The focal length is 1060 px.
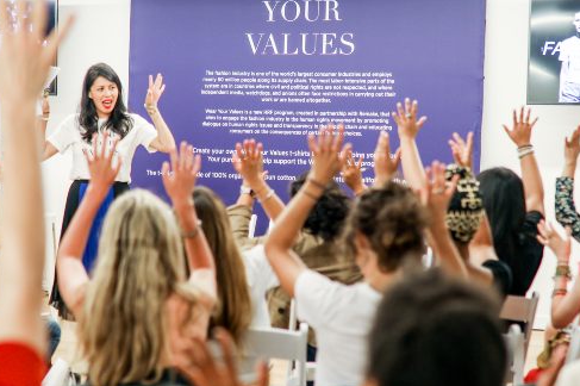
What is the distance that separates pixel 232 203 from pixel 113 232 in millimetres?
5456

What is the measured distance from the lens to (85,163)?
242 inches

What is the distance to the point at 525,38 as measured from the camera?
7658mm

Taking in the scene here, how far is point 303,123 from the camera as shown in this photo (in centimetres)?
812

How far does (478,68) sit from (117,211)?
5268mm

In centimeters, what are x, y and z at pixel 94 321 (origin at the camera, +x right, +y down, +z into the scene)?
(-51, 33, 275)

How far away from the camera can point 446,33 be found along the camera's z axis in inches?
305

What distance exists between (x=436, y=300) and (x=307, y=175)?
216cm

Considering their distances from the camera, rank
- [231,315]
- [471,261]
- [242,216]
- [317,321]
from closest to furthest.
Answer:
[317,321]
[231,315]
[471,261]
[242,216]

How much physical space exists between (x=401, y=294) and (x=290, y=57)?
275 inches

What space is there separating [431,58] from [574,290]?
14.1ft

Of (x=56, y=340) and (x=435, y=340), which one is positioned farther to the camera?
(x=56, y=340)

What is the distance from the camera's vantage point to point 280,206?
157 inches

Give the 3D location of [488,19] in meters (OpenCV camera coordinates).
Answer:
(1.44, -1.25, 7.72)

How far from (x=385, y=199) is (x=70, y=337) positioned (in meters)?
5.08

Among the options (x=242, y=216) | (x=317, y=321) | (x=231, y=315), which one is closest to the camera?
(x=317, y=321)

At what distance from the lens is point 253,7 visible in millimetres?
8226

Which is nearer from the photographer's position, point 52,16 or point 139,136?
point 139,136

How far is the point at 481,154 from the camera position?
7737 mm

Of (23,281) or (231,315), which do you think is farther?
(231,315)

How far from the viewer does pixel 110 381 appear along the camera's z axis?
268cm

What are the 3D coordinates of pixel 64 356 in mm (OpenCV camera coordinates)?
(-1412, 1028, 6631)

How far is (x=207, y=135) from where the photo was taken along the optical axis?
329 inches
